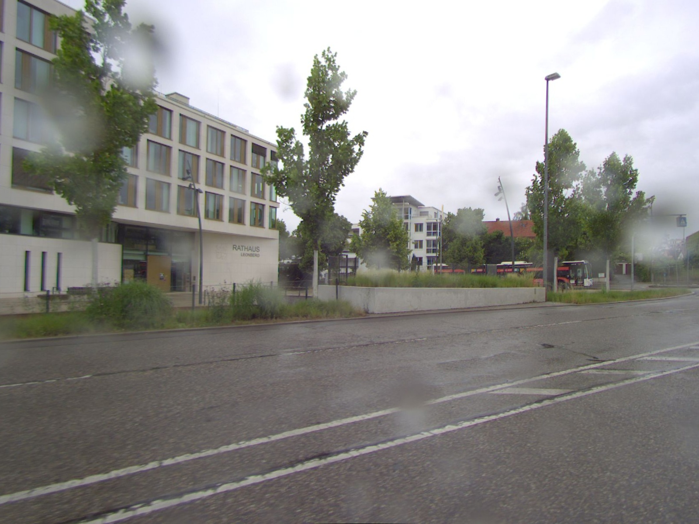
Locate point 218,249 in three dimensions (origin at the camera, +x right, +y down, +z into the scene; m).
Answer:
(-14.37, -1.26, 47.95)

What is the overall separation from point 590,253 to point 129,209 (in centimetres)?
5456

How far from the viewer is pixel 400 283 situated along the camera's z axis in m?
14.1

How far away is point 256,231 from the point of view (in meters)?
50.7

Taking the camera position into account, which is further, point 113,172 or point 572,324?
point 572,324

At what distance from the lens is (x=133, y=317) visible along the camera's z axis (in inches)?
391

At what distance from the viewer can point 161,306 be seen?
33.8ft

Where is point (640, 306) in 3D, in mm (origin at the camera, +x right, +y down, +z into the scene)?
(10707, 1586, 15453)

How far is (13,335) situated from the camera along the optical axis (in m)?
8.50

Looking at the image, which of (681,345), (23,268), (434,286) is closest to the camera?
(681,345)

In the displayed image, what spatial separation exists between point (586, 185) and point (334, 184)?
1913cm

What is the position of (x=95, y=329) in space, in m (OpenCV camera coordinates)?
(-5.35, 1.38, 9.27)

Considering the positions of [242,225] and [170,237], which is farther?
[242,225]

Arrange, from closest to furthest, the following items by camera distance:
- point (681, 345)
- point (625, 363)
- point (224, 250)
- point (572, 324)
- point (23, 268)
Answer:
point (625, 363), point (681, 345), point (572, 324), point (23, 268), point (224, 250)

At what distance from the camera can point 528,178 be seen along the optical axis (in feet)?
69.5

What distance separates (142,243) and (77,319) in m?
36.1

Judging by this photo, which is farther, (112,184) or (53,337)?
(112,184)

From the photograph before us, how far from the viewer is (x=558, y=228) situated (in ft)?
65.0

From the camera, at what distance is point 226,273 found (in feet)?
160

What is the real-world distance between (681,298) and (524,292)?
814cm

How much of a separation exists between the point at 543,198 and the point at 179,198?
111 ft

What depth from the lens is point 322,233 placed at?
1281cm

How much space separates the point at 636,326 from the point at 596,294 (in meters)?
11.6
